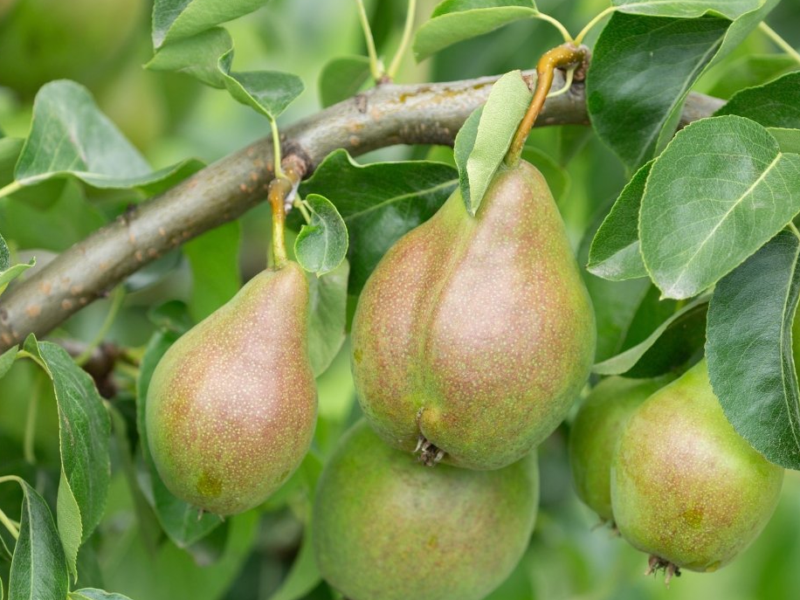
What's the distance to the pear stem at pixel (543,90) from the camera position? Roughly is fine.
It's roughly 0.59 meters from the lens.
Could you estimate how far the point at (87,260) is from the camera? Roughly is fine.
Its depth is about 0.65 meters.
Find the depth of the point at (488,249). Roughly is fine.
The depth is 0.57 meters.
If you measured straight from the pear stem at pixel (543,90) to the point at (694,425) with a ruler, what would you get? Roughly is fine.
It's about 0.11 meters.
what is distance between the point at (431,341) and the point at (87,260)
Roughly is fine.
~0.15 meters
If I'm looking through this camera, how far away is the point at (431,341)? Roughly is fine.
Estimated at 0.56 meters.
Give me the range from the camera to the point at (694,425). Roughly is fine.
0.59 meters or so.
